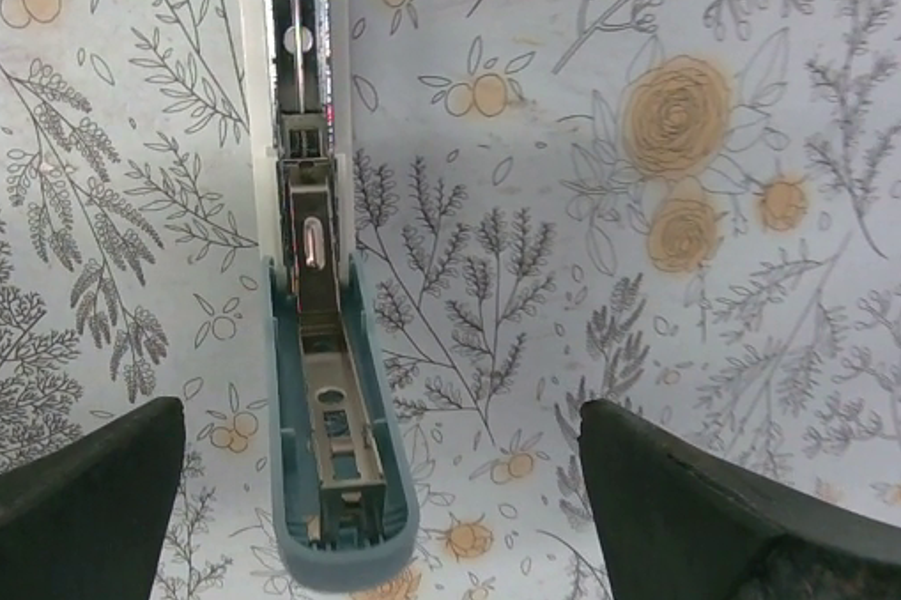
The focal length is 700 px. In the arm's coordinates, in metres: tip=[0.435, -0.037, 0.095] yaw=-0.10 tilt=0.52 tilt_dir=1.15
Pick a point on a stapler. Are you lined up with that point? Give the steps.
Stapler: pixel (315, 253)
Spot straight below the gripper: (379, 416)
Offset right in the image: about -0.009 m
Offset up in the image: about 0.022 m
Image right, in the arm's axes = (cos(yaw), sin(yaw)) = (cos(-0.10), sin(-0.10)) = (0.995, -0.100)
Image up, in the arm's axes = (-sin(yaw), cos(yaw)) = (0.100, 0.995)
Move = offset right * image right + offset up * image up = -0.009 * (0.995, -0.100) + 0.022 * (0.100, 0.995) = (-0.007, 0.023) m
Target = tip + move = (0.435, -0.037) + (-0.007, 0.023) = (0.428, -0.014) m
Length of the move = sqrt((-0.007)^2 + 0.023^2) = 0.024 m
Lined up (within 0.02 m)? 0.024 >= 0.02, so no
